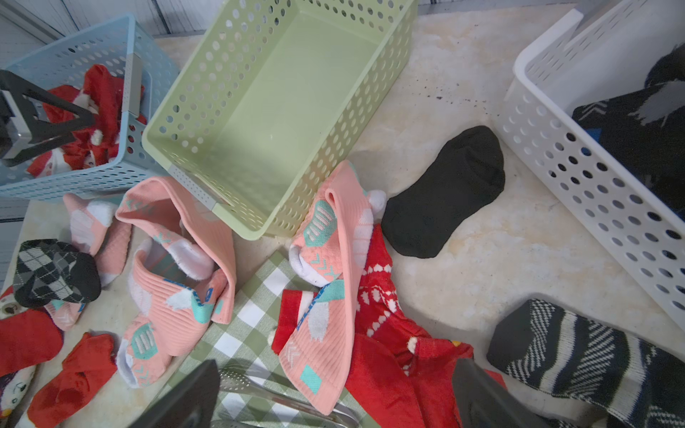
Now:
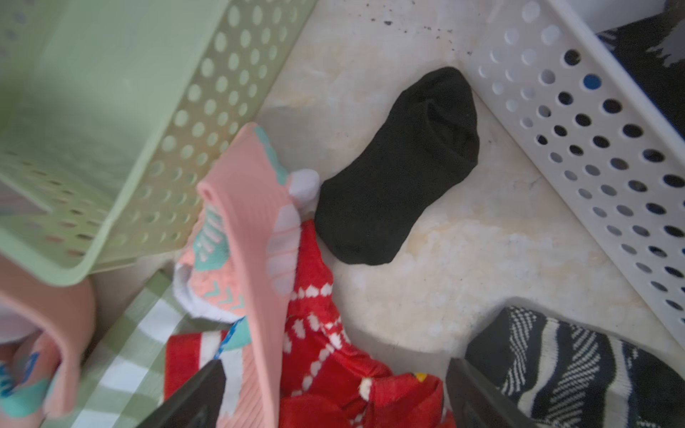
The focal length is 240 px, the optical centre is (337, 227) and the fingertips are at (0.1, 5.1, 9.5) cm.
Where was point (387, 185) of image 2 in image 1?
[434, 202]
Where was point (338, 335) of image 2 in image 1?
[394, 301]
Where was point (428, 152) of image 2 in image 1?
[465, 181]
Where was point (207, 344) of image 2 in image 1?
[305, 298]
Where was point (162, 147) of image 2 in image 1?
[305, 171]
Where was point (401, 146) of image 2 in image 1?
[446, 177]
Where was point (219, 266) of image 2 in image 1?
[321, 244]
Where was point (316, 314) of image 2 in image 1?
[378, 287]
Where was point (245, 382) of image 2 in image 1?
[330, 322]
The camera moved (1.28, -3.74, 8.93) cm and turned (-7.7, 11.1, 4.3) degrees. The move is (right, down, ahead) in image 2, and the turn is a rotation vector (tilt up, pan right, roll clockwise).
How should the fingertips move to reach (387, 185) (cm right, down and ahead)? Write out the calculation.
In image 1: (434, 202)
Lens distortion: small
Corrected for the turn = (434, 202) rotated by (7.7, -11.1, -4.3) degrees = (382, 166)
Parallax in y = 166 − 185 = -19 px
Pixels from centre = 166 − 227 = -61 px
Depth = (focal length × move down − pixels from centre × move ahead) / parallax = (240 × (-3.74) − (-61) × 8.93) / (-19) = (-897.6 − (-544.73)) / (-19) = -352.87 / (-19) = 18.6 cm
Right of the camera ≈ 3.9 cm
Down from the camera ≈ -3.0 cm
From the fingertips = (right, down, depth) − fingertips = (3.9, -3.0, 18.6) − (0.1, 5.1, 9.5) = (3.8, -8.1, 9.1) cm
Would closing now pinch that exact spot? no
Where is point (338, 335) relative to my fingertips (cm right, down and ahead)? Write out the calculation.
In image 1: (394, 301)
Lens distortion: small
Corrected for the turn = (394, 301) rotated by (7.7, -11.1, -4.3) degrees = (349, 263)
Parallax in y = 263 − 335 = -72 px
Pixels from centre = 263 − 227 = 36 px
Depth = (focal length × move down − pixels from centre × move ahead) / parallax = (240 × (-3.74) − 36 × 8.93) / (-72) = (-897.6 − 321.48) / (-72) = -1219.08 / (-72) = 16.9 cm
Right of the camera ≈ 0.0 cm
Down from the camera ≈ 7.1 cm
From the fingertips = (right, down, depth) − fingertips = (0.0, 7.1, 16.9) − (0.1, 5.1, 9.5) = (-0.1, 2.0, 7.4) cm
Would closing now pinch that exact spot? no
